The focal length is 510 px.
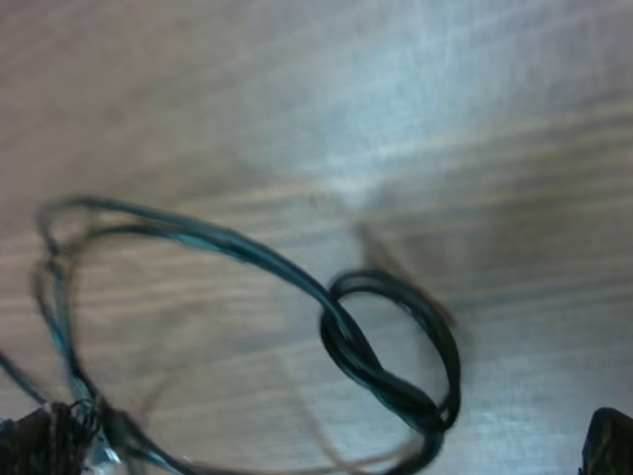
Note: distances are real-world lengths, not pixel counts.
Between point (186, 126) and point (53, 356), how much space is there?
6.50 inches

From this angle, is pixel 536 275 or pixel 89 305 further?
pixel 89 305

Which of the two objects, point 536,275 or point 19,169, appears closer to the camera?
point 536,275

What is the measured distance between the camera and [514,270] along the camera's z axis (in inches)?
8.41

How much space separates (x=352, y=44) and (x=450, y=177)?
0.070 meters

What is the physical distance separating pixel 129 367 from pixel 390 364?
0.149m

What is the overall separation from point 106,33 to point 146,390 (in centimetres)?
18.8

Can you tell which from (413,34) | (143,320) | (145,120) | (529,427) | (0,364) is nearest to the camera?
(413,34)

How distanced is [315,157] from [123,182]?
0.103 meters

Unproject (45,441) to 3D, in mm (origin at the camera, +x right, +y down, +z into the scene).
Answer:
(-43, 32, 81)

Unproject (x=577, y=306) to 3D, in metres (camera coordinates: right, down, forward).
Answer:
(0.112, 0.030, 0.209)

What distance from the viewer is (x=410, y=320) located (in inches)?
9.17

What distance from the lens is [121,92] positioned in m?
0.250

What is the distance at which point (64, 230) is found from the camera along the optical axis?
0.914 ft

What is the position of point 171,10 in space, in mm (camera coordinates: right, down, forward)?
(-65, -103, 233)

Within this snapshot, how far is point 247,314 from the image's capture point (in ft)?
0.845

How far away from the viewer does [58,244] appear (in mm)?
282

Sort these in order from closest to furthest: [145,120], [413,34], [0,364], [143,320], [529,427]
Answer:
[413,34] → [529,427] → [145,120] → [143,320] → [0,364]

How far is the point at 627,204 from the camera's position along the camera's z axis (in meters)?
0.195

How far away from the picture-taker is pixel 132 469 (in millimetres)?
305

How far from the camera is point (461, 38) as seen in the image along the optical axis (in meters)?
0.200

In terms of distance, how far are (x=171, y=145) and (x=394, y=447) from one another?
186mm

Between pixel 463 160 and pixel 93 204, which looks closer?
pixel 463 160
